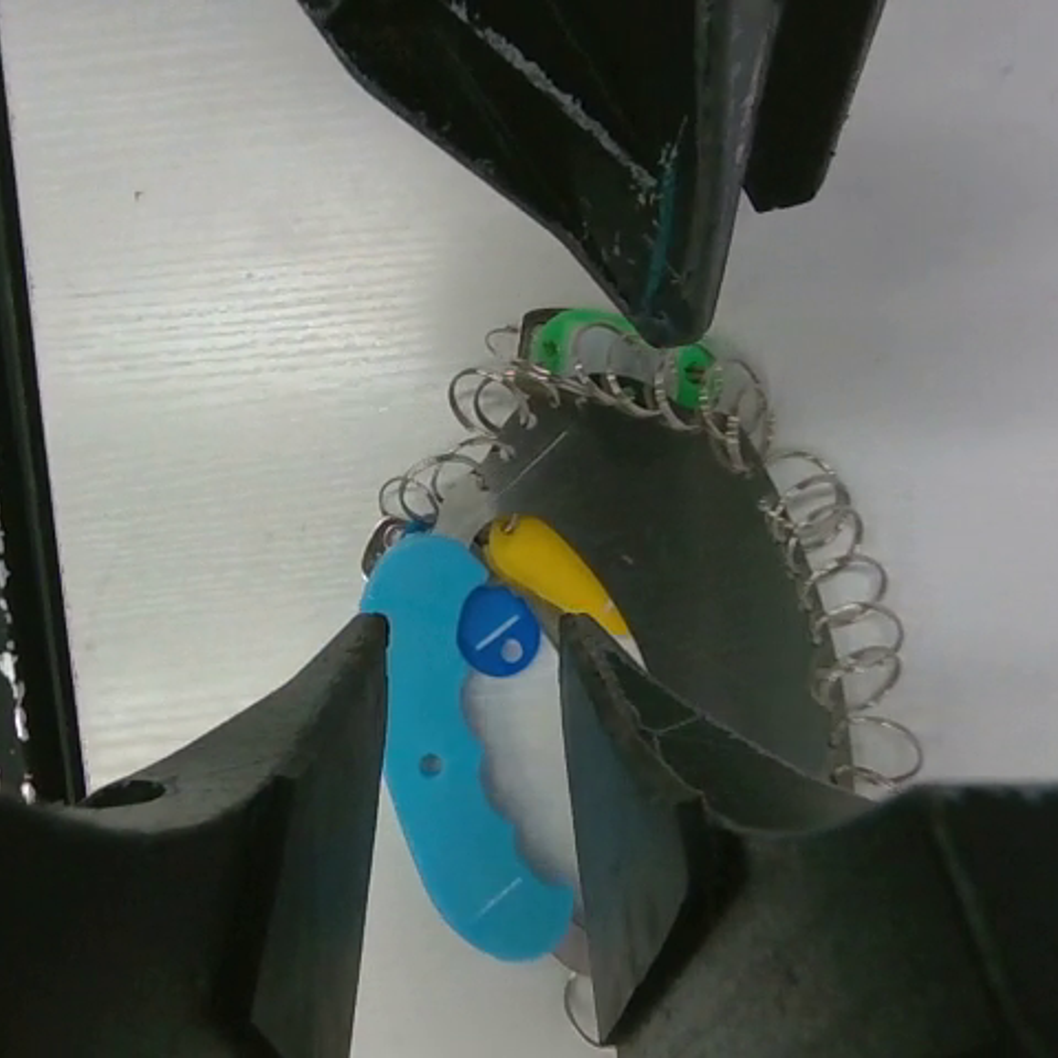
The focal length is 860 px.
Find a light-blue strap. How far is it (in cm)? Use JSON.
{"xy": [488, 893], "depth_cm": 22.1}
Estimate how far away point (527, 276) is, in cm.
22.8
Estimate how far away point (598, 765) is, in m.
0.10
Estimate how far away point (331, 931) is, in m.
0.09
